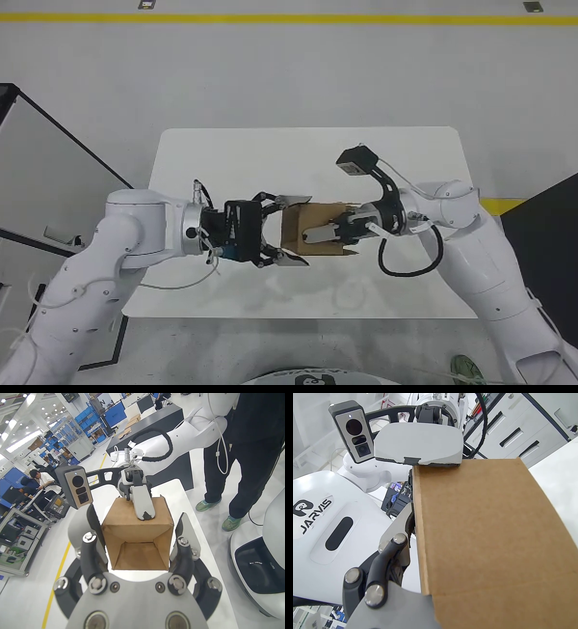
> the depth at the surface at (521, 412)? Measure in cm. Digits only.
63
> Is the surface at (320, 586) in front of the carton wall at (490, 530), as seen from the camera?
No
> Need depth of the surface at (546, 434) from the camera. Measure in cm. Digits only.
69
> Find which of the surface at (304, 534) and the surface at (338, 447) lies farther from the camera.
surface at (338, 447)
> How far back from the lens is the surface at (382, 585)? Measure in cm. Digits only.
6
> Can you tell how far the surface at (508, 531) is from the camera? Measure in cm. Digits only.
8
